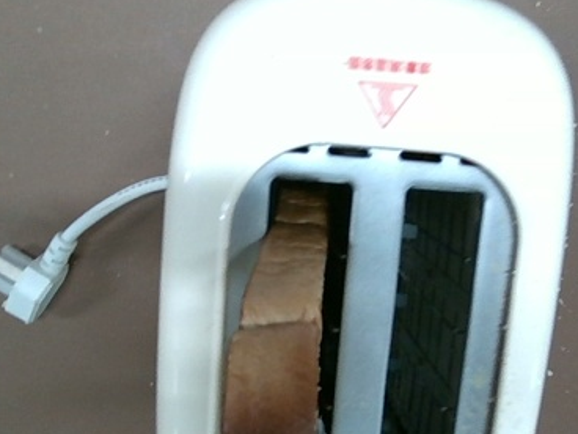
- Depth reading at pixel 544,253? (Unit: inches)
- ~7.3 in.
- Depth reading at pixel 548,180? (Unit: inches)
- ~7.2 in.
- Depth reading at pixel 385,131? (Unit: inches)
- ~7.0 in.
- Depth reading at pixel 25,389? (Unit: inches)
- ~13.9 in.
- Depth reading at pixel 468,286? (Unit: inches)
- ~7.6 in.
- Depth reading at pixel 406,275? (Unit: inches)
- ~9.2 in.
